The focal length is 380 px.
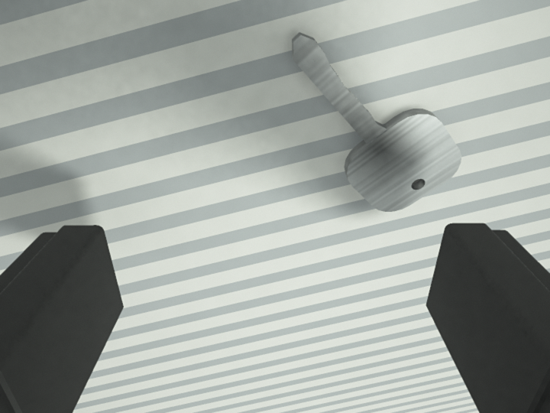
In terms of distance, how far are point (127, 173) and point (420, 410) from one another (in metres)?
0.233

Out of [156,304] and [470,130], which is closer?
[470,130]

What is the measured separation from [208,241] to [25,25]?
6.9 cm

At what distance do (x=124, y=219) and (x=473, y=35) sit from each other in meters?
0.100

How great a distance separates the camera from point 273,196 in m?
0.109

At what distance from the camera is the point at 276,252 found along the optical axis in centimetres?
12.5

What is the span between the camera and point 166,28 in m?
0.077

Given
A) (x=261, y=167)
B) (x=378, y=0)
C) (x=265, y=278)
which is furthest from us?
(x=265, y=278)

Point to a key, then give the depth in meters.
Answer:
(386, 144), 0.099 meters

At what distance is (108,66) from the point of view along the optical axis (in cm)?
8.1

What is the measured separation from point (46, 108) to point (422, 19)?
0.084 metres

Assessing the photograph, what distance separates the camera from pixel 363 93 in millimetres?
92

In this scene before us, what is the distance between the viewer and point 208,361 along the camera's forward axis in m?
0.167

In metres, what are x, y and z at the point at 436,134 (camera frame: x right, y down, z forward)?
(0.042, -0.018, 0.098)

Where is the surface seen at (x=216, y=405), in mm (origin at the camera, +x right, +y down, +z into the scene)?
(-30, 103, 198)

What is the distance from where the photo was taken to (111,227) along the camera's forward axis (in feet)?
0.360

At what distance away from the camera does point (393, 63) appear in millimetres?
87

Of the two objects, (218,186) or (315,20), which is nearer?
(315,20)
